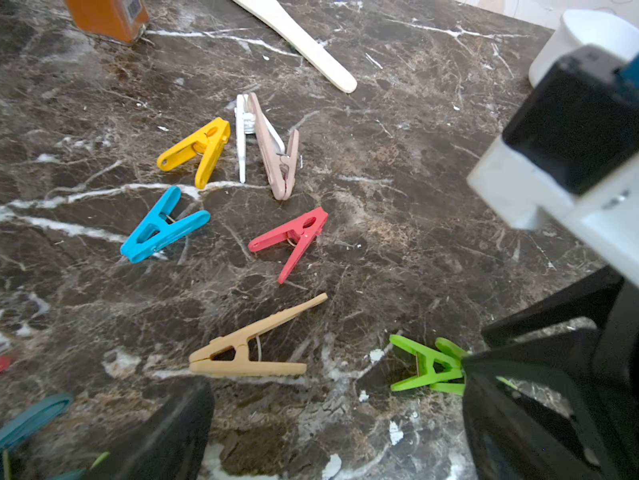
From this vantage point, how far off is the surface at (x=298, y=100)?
The surface at (x=298, y=100) appears at a camera distance of 24.7 cm.
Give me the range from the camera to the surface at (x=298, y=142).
The distance from the camera to the surface at (x=298, y=142) is 21.1 cm.
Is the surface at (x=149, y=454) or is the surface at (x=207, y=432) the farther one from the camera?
In terms of distance to the camera, between the surface at (x=149, y=454) and the surface at (x=207, y=432) the larger belongs to the surface at (x=207, y=432).
